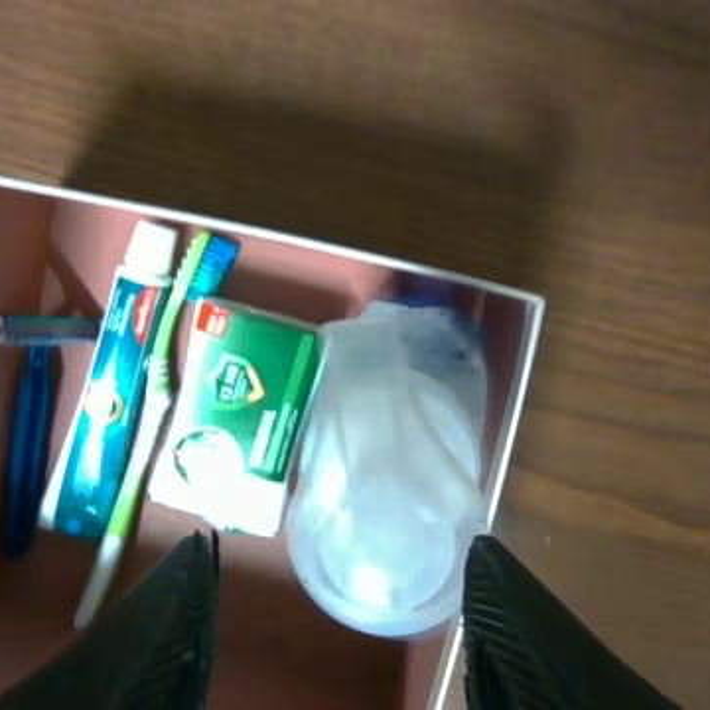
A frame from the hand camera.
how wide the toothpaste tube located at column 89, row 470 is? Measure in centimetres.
2.3 centimeters
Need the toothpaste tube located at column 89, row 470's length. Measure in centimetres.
14.1 centimeters
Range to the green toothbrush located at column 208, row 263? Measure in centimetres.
26.2 centimeters
